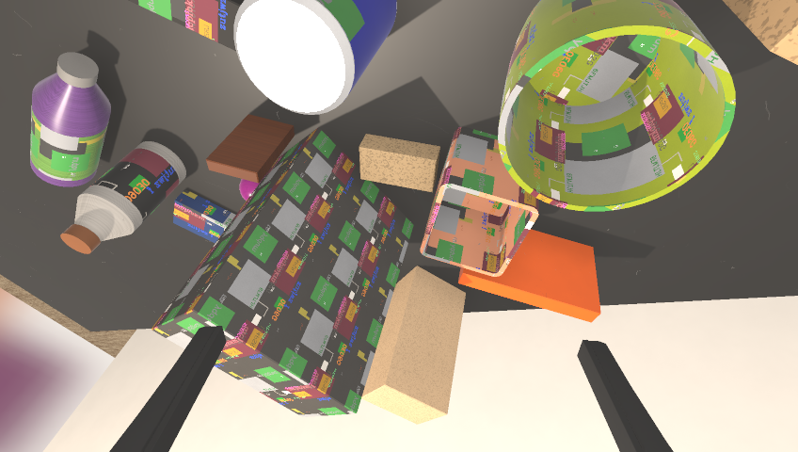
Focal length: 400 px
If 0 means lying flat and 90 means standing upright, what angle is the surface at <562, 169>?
89°

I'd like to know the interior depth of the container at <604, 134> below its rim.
0.111 m

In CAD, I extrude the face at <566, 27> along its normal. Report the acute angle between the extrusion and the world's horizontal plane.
0°

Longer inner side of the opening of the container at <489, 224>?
0.084 m

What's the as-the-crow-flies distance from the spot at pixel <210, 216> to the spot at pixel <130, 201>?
0.101 m

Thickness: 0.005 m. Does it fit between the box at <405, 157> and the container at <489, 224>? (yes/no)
no

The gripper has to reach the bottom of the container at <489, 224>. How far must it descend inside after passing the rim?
0.076 m

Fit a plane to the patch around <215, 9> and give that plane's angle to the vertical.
90°

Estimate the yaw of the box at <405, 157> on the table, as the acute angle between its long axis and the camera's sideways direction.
2°

